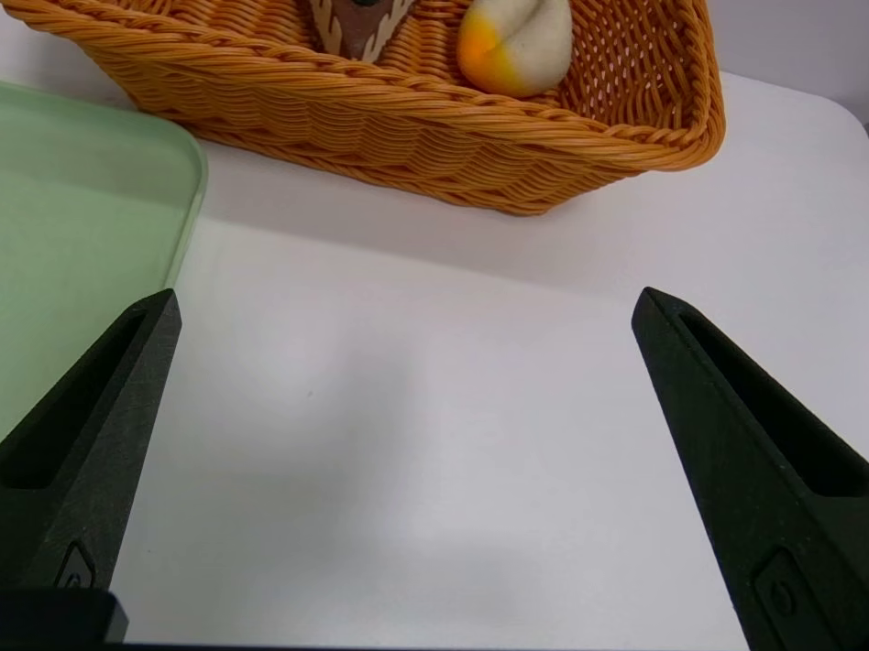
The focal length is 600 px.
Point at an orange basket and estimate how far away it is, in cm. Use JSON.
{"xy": [215, 65], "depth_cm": 21.7}
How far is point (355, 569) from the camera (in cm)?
22.6
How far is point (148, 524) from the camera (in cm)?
22.1
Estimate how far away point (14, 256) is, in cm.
25.7
